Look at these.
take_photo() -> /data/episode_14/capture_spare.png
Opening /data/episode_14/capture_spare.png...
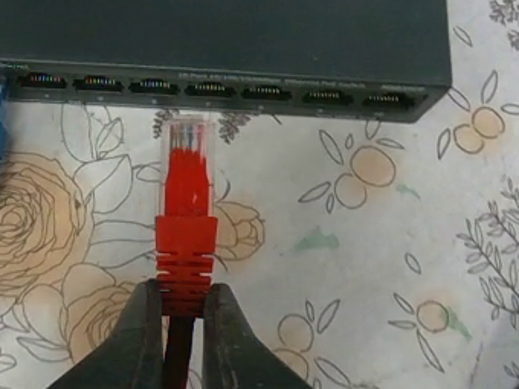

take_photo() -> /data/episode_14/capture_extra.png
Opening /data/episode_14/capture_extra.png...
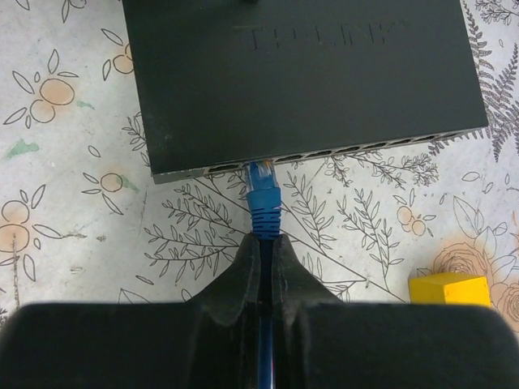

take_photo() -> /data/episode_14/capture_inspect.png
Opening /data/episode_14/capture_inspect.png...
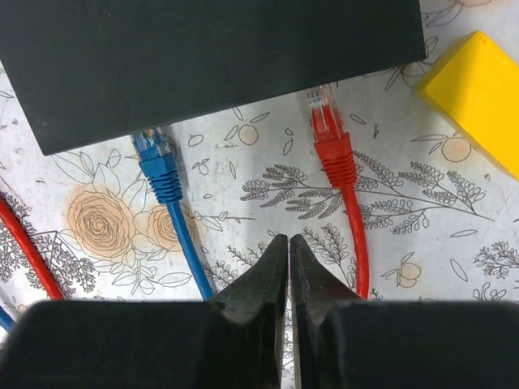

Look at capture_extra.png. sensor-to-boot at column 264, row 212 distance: 0.136 meters
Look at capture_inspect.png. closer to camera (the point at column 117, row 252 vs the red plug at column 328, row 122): the red plug at column 328, row 122
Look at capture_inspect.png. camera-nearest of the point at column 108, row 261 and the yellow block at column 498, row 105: the yellow block at column 498, row 105
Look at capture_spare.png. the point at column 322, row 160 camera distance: 0.185 meters
